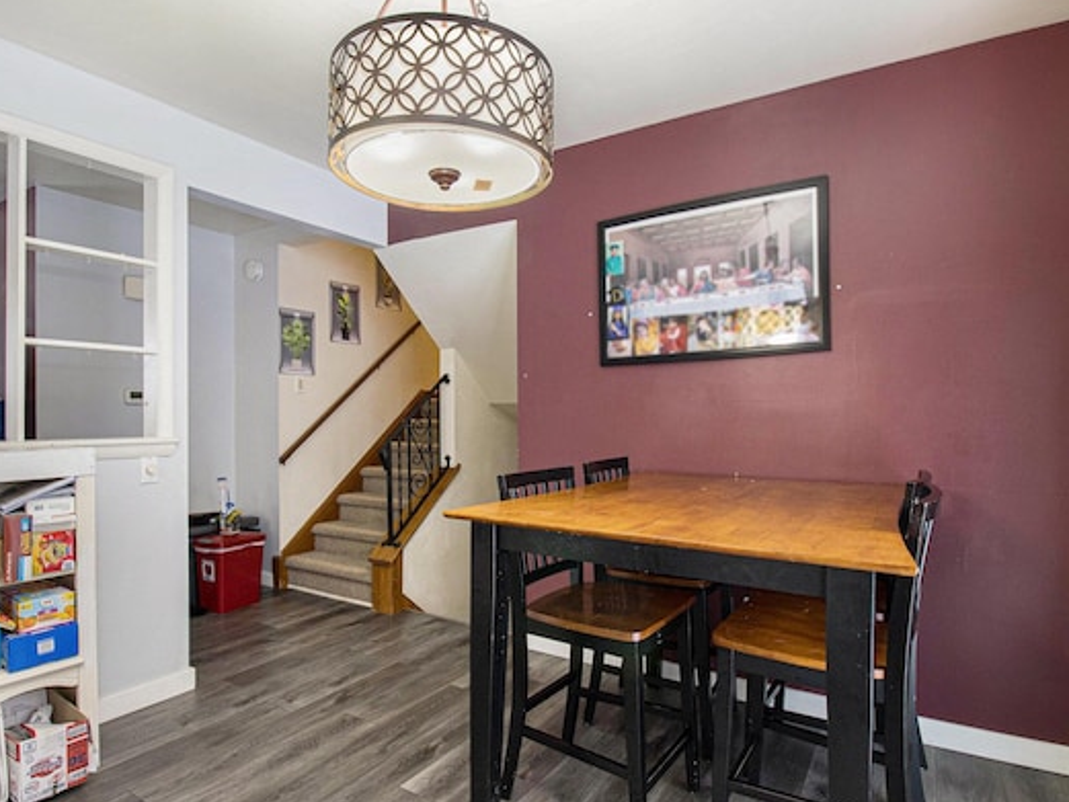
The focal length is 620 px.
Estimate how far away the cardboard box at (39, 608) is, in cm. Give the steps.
Opposite edges: (3, 610), (76, 602)
Physical size ~ 23.0 cm
Size in the image = sqrt((76 - 3)**2 + (610 - 602)**2) = 73 px
Distance = focal length * physical size / size in the image = 620 * 23.0 / 73 = 195.3 cm
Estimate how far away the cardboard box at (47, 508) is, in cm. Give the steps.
Opposite edges: (25, 512), (75, 504)
Physical size ~ 16.5 cm
Size in the image = sqrt((75 - 25)**2 + (512 - 504)**2) = 51 px
Distance = focal length * physical size / size in the image = 620 * 16.5 / 51 = 200.6 cm
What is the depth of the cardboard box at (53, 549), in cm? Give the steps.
Opposite edges: (53, 529), (53, 574)
Physical size ~ 14.4 cm
Size in the image = 574 - 529 = 45 px
Distance = focal length * physical size / size in the image = 620 * 14.4 / 45 = 198.4 cm
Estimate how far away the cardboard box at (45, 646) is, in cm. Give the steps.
Opposite edges: (2, 654), (78, 639)
Physical size ~ 24.2 cm
Size in the image = sqrt((78 - 2)**2 + (654 - 639)**2) = 77 px
Distance = focal length * physical size / size in the image = 620 * 24.2 / 77 = 194.9 cm
